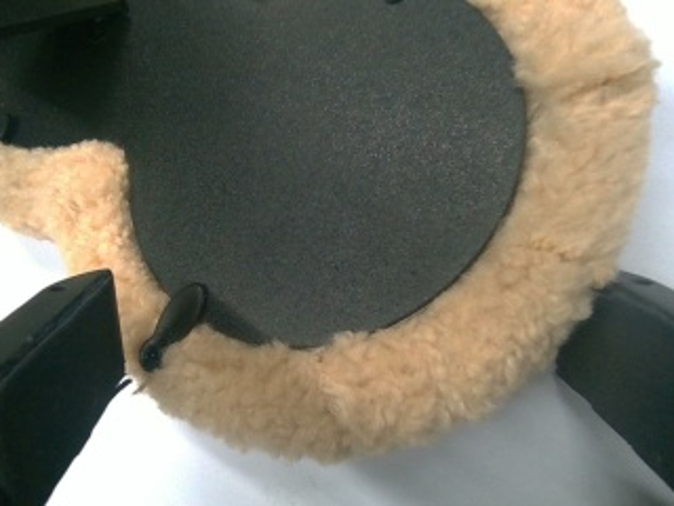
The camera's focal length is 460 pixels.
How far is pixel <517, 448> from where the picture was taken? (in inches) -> 4.0 inches
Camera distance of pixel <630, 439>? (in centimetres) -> 7.3 centimetres
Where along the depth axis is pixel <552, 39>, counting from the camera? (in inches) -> 3.2 inches
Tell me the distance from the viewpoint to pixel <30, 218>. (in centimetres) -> 10.2 centimetres
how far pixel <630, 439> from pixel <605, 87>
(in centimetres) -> 5.5 centimetres
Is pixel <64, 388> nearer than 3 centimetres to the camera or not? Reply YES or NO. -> NO
